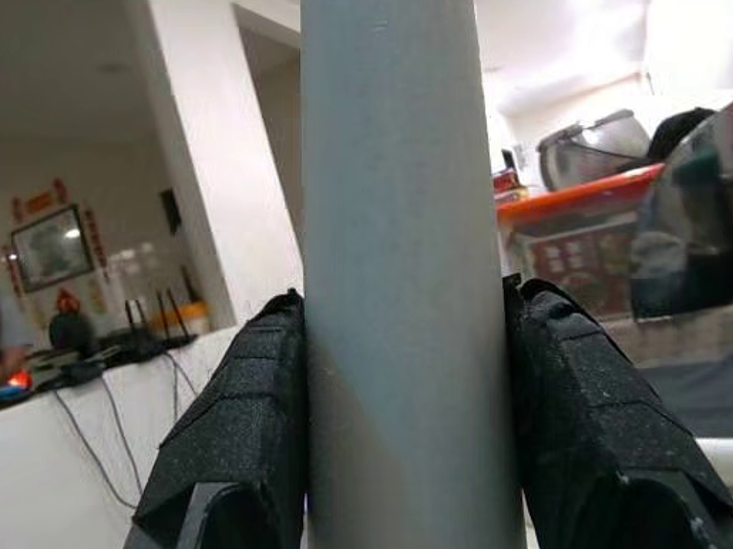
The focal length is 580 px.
Check if pixel (682, 280) is closer to camera than pixel (308, 37). True or false?
False.
Quick one: depth of the leg at (404, 198)?
82 millimetres.
Am I right that pixel (319, 252) is closer to the camera than pixel (148, 499), or not? True or false?
False.
What is the depth value of pixel (306, 354)?
87 millimetres.
